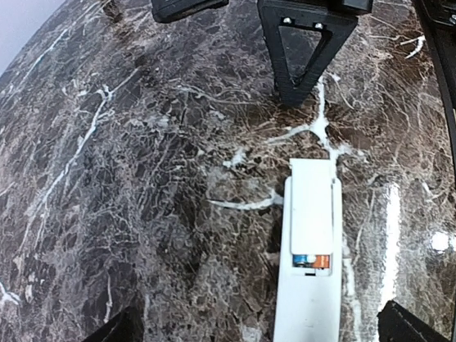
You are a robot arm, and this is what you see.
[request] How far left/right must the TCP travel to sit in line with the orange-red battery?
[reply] right by 0.035m
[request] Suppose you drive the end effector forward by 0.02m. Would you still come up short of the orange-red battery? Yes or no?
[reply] yes
